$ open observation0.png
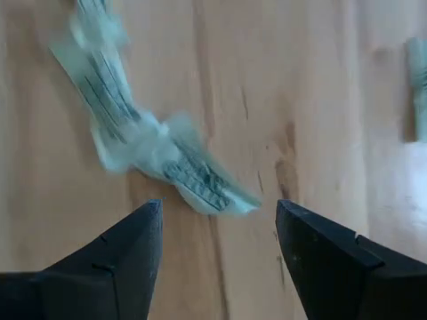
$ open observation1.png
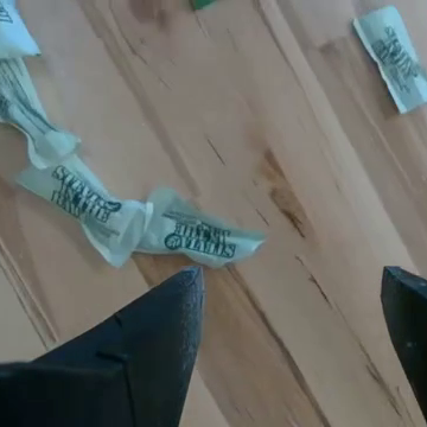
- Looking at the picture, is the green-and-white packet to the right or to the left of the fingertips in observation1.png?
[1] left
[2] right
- [2]
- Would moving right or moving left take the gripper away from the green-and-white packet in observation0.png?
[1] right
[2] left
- [1]
